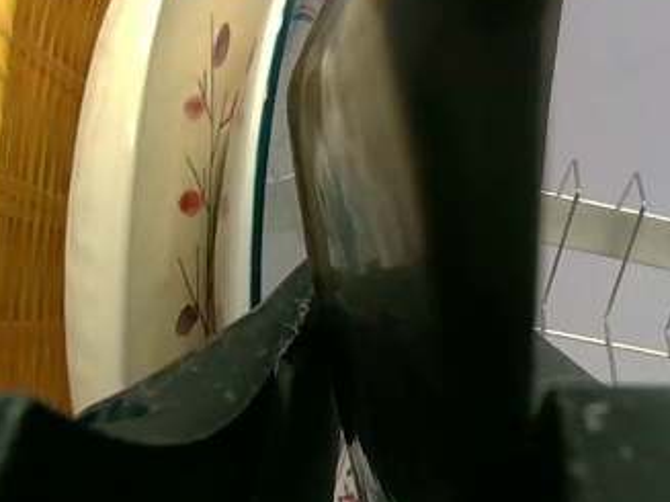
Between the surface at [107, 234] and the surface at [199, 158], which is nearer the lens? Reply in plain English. Of the two, the surface at [199, 158] and the surface at [107, 234], the one nearest the camera is the surface at [107, 234].
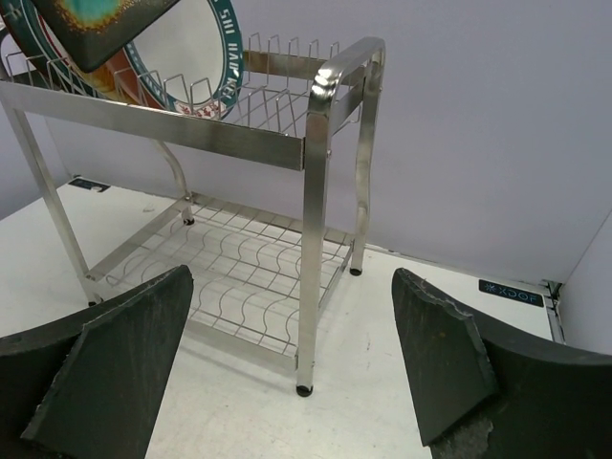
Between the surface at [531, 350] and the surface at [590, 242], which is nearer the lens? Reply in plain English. Of the two, the surface at [590, 242] and the surface at [531, 350], the one nearest the camera is the surface at [531, 350].
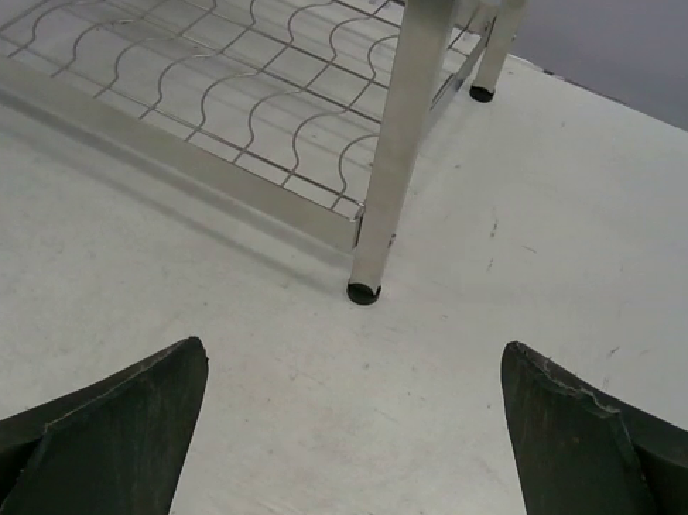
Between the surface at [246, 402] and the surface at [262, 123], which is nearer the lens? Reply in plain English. Of the two, the surface at [262, 123] and the surface at [246, 402], the one nearest the camera is the surface at [246, 402].
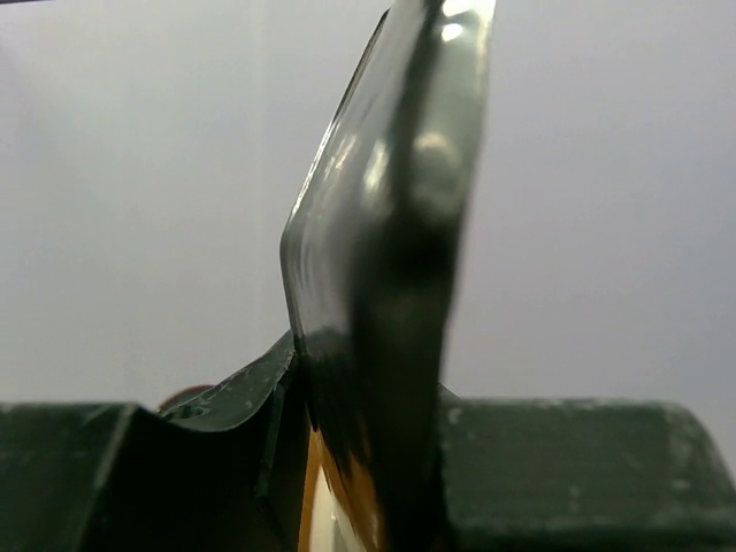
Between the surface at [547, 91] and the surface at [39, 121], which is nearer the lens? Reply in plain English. Of the two, the surface at [39, 121] and the surface at [547, 91], the one nearest the camera is the surface at [547, 91].
